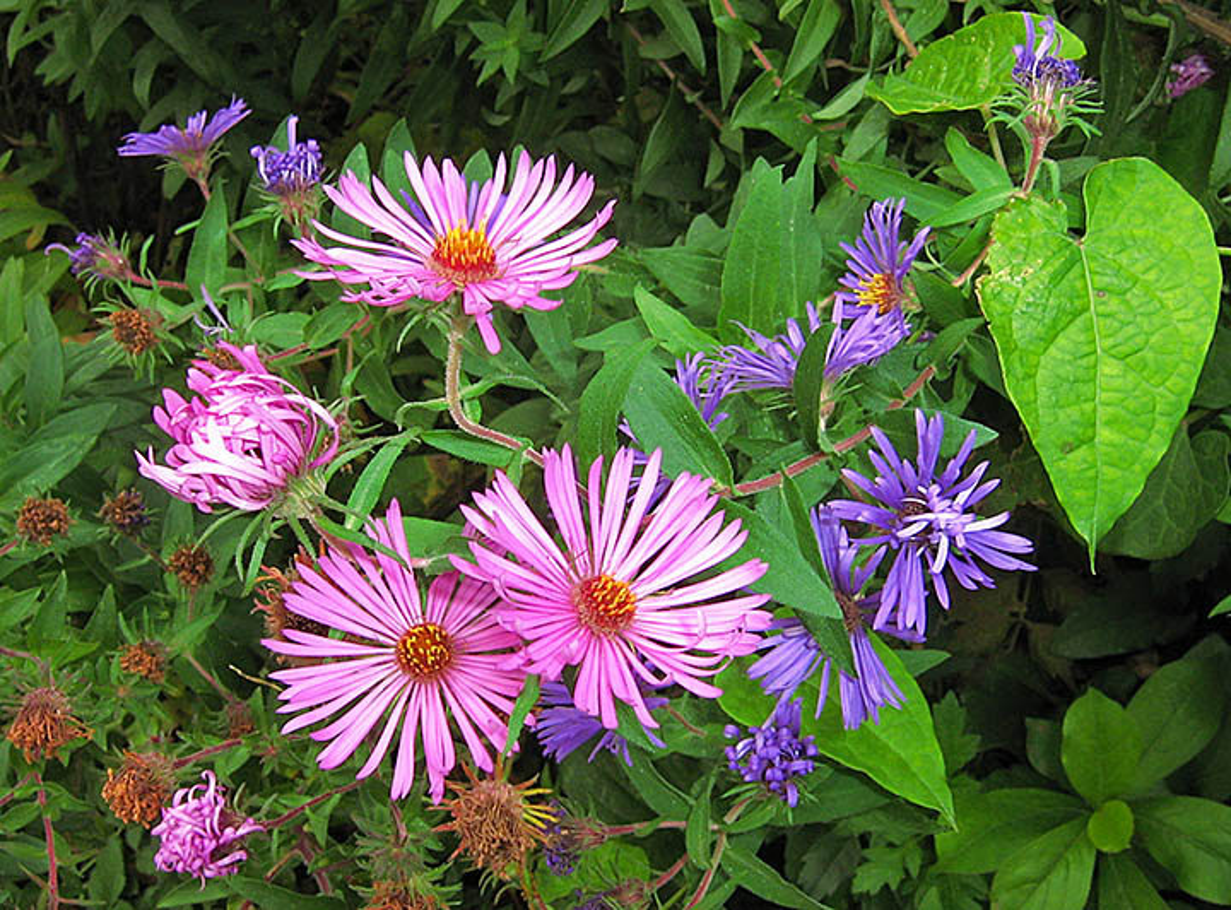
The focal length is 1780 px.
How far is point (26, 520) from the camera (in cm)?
30.5
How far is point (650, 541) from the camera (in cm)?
22.7
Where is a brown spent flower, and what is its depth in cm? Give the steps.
Position in the image: (496, 820)
Opposite edges: (445, 801), (546, 839)
Size in pixels = √((546 − 445)² + (839 − 801)²) = 108 px
Actual size ≈ 1.5 cm
Distance from the camera = focal length × actual size ÷ size in pixels = 1780 × 1.5 ÷ 108 = 24.7 cm
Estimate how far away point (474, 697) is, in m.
0.237
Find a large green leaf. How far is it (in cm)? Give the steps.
Position in the image: (1103, 330)
Opposite edges: (1089, 546), (1120, 159)
Size in pixels = √((1120 − 1089)² + (546 − 159)²) = 388 px
Actual size ≈ 5.6 cm
Distance from the camera = focal length × actual size ÷ size in pixels = 1780 × 5.6 ÷ 388 = 25.7 cm
